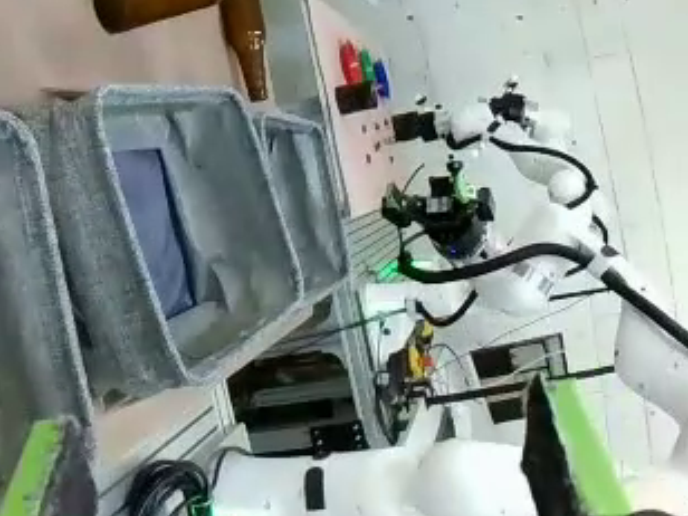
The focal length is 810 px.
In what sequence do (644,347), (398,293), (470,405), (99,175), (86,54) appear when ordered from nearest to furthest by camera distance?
1. (99,175)
2. (86,54)
3. (644,347)
4. (398,293)
5. (470,405)

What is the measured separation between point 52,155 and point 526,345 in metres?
2.424

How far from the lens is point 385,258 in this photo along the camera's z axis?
8.203ft

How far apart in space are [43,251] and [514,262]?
80.1 centimetres

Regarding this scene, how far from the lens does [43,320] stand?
1.471 ft

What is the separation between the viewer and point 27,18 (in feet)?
1.925

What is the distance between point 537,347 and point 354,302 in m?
0.943

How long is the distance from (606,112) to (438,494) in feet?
8.500

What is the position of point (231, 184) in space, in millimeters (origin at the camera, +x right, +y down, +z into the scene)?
(-110, -72, 788)

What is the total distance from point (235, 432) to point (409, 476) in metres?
0.299

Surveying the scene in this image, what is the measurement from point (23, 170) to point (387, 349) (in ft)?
5.660

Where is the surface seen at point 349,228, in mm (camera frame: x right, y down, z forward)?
(16, -76, 2148)

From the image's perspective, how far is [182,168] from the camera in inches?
30.82

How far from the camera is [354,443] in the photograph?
2.100 metres

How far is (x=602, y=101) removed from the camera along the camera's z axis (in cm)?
316.4

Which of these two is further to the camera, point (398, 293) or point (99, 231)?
point (398, 293)

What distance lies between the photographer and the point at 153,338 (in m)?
0.523

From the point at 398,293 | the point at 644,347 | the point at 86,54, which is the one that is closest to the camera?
the point at 86,54

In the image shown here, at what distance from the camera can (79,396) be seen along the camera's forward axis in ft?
1.481

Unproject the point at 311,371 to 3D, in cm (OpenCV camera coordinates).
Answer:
(-10.0, 36.2, 255.5)

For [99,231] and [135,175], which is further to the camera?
[135,175]

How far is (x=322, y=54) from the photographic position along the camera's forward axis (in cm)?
197.2
